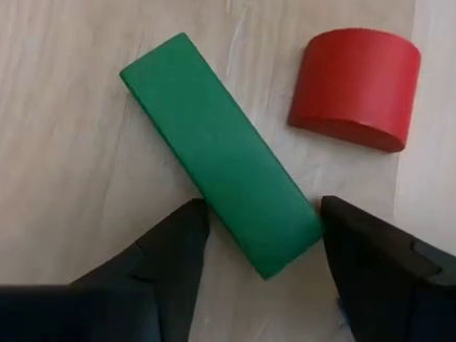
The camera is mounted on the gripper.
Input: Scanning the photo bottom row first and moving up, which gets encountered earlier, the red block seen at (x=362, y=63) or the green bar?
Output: The green bar.
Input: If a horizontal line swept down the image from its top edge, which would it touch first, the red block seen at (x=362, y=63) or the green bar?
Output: The red block.
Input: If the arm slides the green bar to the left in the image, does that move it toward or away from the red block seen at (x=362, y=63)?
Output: Away from.
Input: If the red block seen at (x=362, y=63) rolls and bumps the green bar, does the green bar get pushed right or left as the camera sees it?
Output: Left.
